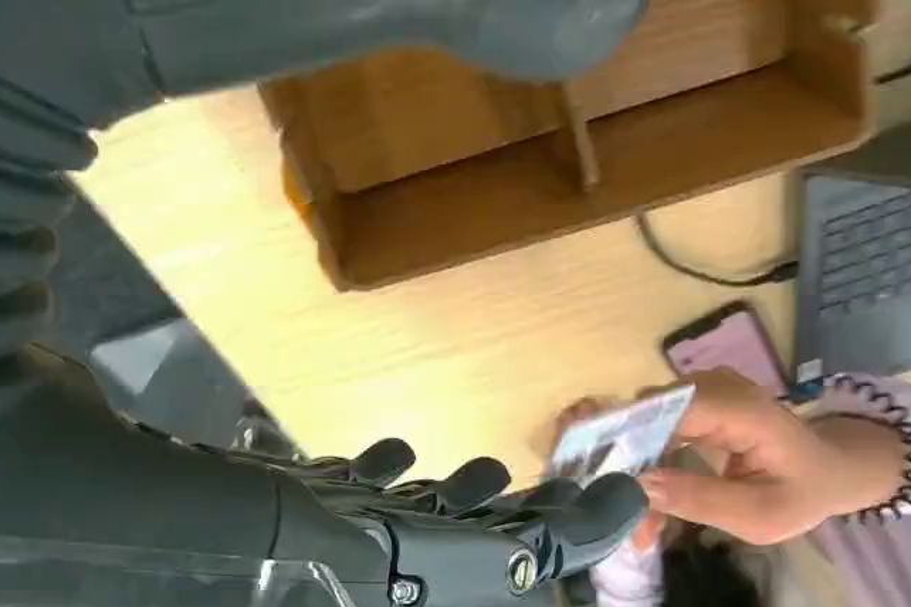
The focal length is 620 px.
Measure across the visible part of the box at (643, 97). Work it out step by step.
True span ≈ 19.8 cm
Edges: (297, 191), (862, 38)
Span in pixels = √((862 − 297)² + (191 − 38)²) = 585 px
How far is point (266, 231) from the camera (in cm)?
36.3
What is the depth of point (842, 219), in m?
0.395
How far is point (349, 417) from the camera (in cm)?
49.6
